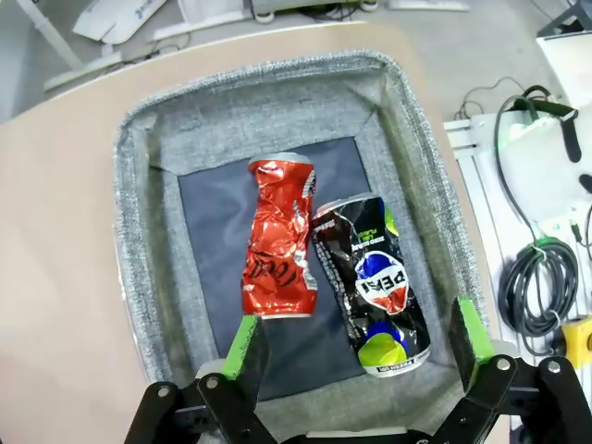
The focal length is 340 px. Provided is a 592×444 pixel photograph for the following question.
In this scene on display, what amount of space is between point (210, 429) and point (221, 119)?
9.17 inches

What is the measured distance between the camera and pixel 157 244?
0.244 metres

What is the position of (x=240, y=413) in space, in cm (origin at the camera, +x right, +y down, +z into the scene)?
(-1.5, 5.0, 7.9)

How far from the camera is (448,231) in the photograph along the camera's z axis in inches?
8.53

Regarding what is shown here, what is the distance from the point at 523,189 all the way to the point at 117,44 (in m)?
1.542

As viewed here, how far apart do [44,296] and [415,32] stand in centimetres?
153.3

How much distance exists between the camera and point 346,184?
286mm

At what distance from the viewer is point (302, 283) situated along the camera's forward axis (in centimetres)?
23.3

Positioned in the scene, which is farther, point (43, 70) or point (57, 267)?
point (43, 70)

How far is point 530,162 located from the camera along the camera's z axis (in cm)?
36.9

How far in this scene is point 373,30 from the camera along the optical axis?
323mm

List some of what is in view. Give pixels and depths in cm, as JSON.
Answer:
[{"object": "basket", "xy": [147, 194], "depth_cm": 23.7}, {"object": "dark blue-black can", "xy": [374, 284], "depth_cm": 22.6}, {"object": "red can", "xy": [281, 237], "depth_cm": 23.6}]

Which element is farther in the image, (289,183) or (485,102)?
(485,102)

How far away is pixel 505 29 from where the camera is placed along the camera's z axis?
125.6cm

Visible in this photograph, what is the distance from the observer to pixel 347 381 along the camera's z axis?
0.258 meters

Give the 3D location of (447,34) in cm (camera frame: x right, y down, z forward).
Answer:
(67.8, -86.5, 122.9)

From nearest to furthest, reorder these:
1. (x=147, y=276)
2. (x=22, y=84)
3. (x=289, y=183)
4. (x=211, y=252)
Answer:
(x=147, y=276), (x=289, y=183), (x=211, y=252), (x=22, y=84)

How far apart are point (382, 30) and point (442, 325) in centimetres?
31.1
